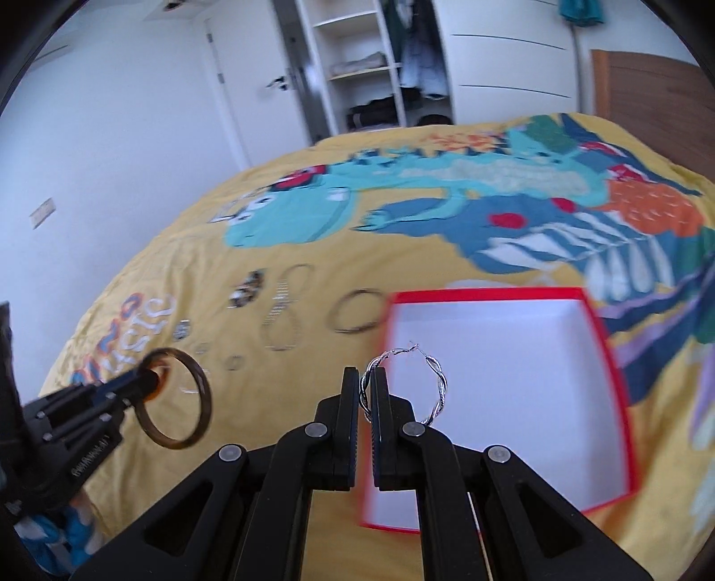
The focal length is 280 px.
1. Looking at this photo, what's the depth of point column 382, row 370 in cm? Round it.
12 centimeters
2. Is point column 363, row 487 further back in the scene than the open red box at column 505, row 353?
No
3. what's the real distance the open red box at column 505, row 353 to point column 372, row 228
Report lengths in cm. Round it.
29 centimeters
